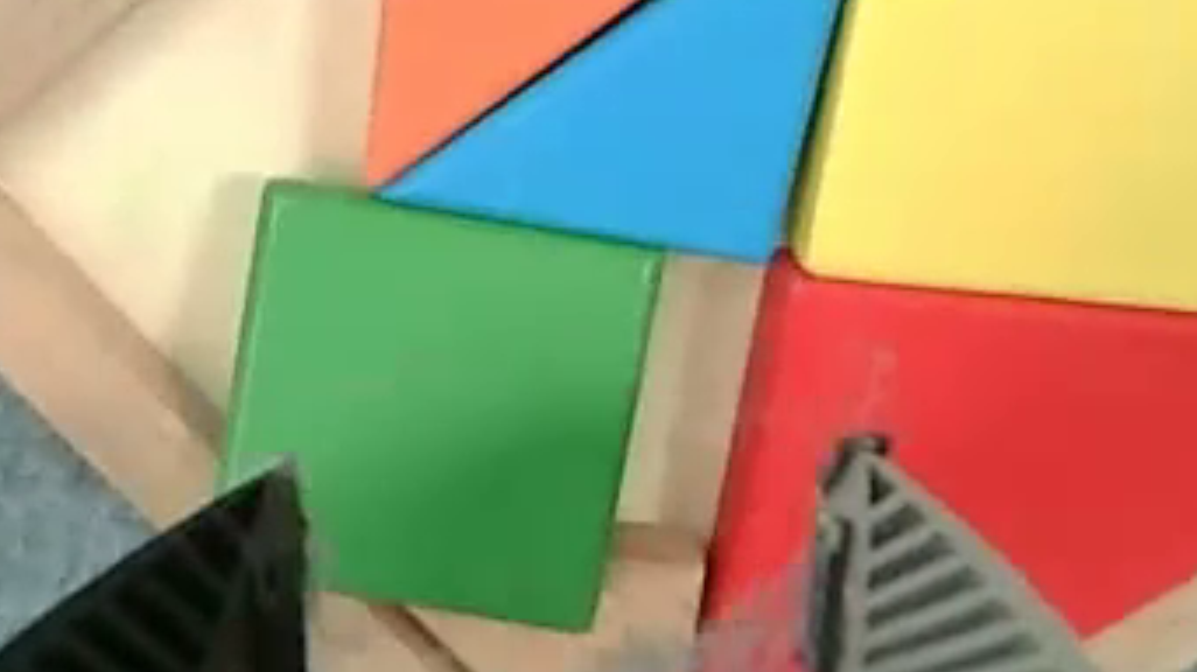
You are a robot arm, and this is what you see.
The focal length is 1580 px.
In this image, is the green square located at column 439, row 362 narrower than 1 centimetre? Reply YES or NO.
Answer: NO
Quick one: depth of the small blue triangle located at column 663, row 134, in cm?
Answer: In this image, the depth of the small blue triangle located at column 663, row 134 is roughly 13.2 centimetres.
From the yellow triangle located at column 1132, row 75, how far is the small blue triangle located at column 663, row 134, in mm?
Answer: The yellow triangle located at column 1132, row 75 and the small blue triangle located at column 663, row 134 are 37 millimetres apart.
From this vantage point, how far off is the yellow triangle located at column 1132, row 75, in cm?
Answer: From where the picture was taken, the yellow triangle located at column 1132, row 75 is about 12.8 centimetres away.
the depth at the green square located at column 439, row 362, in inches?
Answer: In camera coordinates, the green square located at column 439, row 362 has a depth of 5.5 inches.
